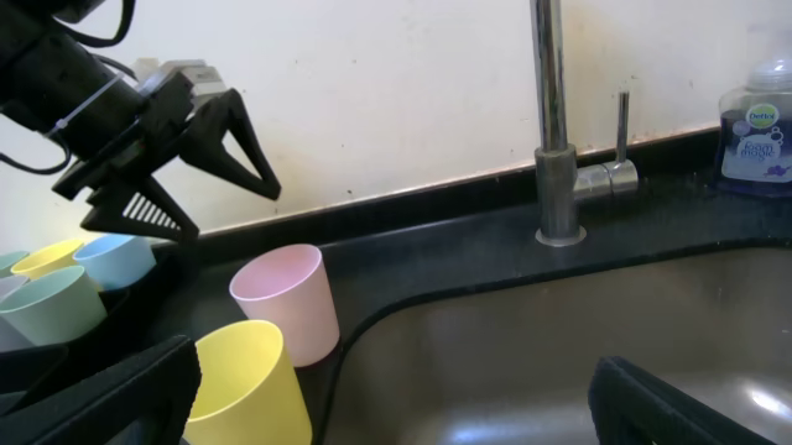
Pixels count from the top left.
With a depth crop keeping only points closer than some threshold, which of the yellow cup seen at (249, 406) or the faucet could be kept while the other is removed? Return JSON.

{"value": "the yellow cup"}

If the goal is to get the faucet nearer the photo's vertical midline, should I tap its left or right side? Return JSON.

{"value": "right"}

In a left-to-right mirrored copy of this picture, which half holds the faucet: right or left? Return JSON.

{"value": "left"}

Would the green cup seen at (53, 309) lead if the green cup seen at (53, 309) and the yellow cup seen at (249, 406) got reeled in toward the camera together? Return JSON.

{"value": "no"}

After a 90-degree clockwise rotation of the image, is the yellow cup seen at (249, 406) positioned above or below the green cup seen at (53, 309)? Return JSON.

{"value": "below"}

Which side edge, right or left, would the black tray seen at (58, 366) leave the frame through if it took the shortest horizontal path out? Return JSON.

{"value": "left"}

